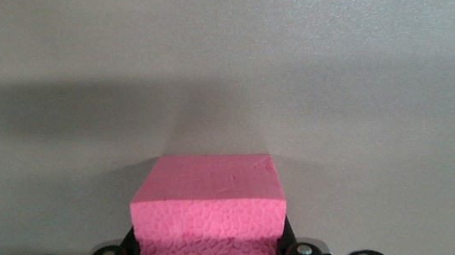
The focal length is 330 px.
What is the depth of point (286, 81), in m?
0.176
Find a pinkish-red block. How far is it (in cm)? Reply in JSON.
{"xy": [208, 214], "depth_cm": 12.0}
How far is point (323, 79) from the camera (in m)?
0.177
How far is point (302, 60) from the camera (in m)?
0.175
